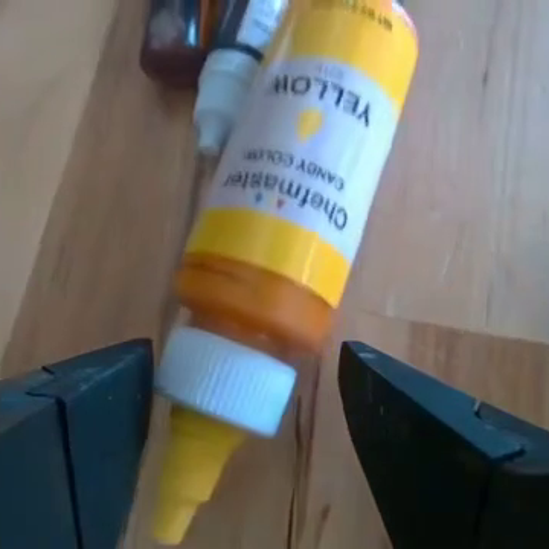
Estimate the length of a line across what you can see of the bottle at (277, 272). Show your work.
Actual span: about 3.2 cm
Endpoints: (187, 241), (340, 294)
Span in pixels = sqrt((340 - 187)^2 + (294 - 241)^2) = 162 px
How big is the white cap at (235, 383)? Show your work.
Actual span: about 2.6 cm
Endpoints: (163, 356), (287, 403)
Span in pixels = sqrt((287 - 163)^2 + (403 - 356)^2) = 133 px
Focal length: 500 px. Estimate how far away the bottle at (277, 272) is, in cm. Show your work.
Distance = focal length * actual span / span in pixels = 500 * 3.2 / 162 = 9.9 cm
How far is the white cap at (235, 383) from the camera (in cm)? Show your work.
Distance = focal length * actual span / span in pixels = 500 * 2.6 / 133 = 9.8 cm
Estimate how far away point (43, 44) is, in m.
0.168
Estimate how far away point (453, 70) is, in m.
0.137
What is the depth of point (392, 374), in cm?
8.6
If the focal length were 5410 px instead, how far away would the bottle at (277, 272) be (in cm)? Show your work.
Distance = focal length * actual span / span in pixels = 5410 * 3.2 / 162 = 106.9 cm
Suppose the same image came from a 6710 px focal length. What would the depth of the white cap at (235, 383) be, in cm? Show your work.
Distance = focal length * actual span / span in pixels = 6710 * 2.6 / 133 = 131.2 cm
